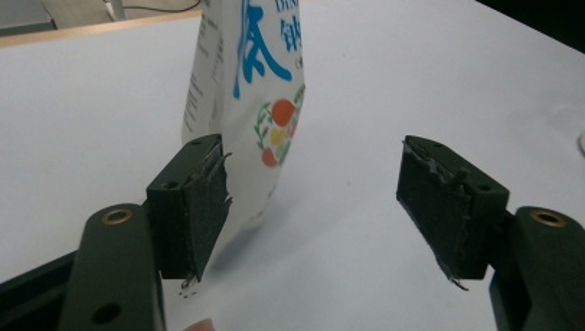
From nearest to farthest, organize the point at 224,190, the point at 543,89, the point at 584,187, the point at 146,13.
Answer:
the point at 224,190
the point at 584,187
the point at 543,89
the point at 146,13

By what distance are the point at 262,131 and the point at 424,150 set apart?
0.072m

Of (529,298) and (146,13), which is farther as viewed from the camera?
(146,13)

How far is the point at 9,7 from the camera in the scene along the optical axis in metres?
1.163

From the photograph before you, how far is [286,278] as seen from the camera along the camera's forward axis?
171 millimetres

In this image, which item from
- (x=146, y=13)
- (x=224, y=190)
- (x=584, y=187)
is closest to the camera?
(x=224, y=190)

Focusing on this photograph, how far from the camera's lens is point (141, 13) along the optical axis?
5.197ft

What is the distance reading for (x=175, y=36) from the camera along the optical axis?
313 millimetres

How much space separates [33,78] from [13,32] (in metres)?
1.375

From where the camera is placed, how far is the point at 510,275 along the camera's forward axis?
0.067 m

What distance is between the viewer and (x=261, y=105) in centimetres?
13.5

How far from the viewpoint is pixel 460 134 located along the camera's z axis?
11.09 inches

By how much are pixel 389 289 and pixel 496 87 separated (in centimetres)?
29.2

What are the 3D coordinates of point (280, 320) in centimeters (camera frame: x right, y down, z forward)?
(-0.6, 7.8, 15.7)

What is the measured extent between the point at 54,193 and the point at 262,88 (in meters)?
0.143

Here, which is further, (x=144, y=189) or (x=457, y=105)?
(x=457, y=105)

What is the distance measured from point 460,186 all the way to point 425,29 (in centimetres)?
41.5

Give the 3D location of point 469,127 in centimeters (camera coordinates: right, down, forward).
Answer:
(16.5, -3.6, 29.1)

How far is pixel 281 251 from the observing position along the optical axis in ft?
0.596

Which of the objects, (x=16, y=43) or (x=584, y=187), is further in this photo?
(x=16, y=43)

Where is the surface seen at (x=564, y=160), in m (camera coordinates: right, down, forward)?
(0.247, -0.005, 0.282)

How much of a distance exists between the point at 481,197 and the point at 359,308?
0.384 ft

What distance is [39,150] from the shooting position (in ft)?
0.650
